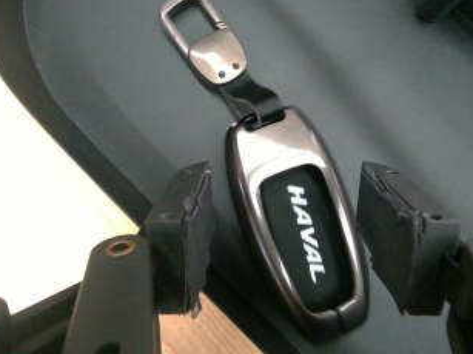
Distance of the key fob seen at (291,205) from the lens? [centimeters] Number only. Answer: 10.7
How much jaw opening does the key fob seen at (291,205) require? [centimeters] Number only. Answer: 3.3
Need the key fob seen at (291,205)'s length. [centimeters] Number only. Answer: 6.9
